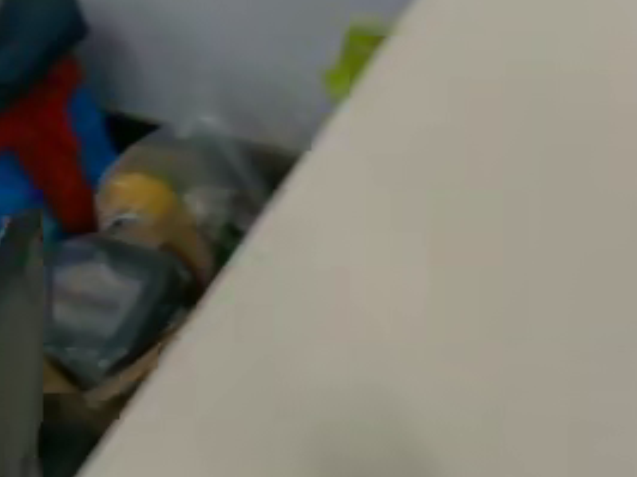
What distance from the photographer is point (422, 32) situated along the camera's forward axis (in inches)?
10.68

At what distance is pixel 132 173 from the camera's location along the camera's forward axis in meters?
1.049

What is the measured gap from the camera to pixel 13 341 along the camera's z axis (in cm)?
8.4

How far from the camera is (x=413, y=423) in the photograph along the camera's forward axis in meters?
0.171

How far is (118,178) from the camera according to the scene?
1052 millimetres
